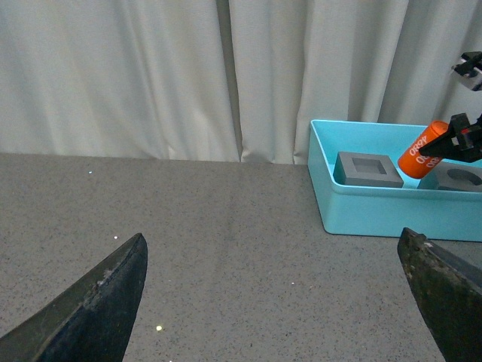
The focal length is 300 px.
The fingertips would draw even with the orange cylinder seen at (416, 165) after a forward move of 32.0 cm.
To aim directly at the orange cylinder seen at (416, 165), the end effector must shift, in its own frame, down.
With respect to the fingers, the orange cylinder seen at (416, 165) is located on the right.
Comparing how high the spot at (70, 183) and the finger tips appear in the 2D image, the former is higher.
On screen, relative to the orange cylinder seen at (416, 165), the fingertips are lower.
